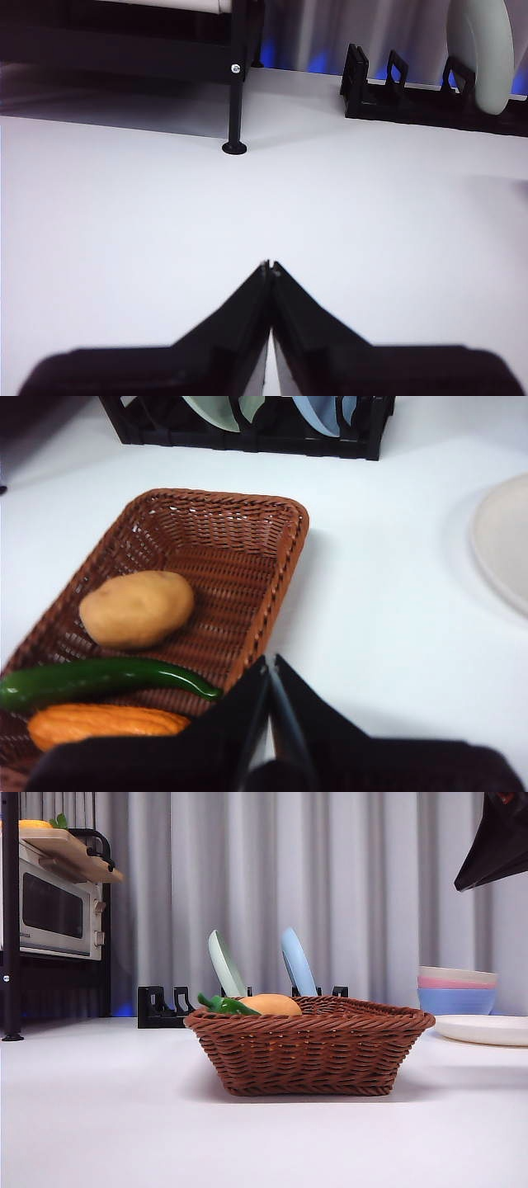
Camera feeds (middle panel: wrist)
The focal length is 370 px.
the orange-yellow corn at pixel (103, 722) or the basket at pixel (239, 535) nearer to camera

orange-yellow corn

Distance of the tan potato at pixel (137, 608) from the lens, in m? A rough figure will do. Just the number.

0.30

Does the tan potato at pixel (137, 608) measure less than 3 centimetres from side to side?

No

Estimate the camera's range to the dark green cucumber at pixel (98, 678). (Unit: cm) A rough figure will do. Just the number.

28

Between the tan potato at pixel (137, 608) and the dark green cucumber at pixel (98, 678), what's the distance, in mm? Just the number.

60

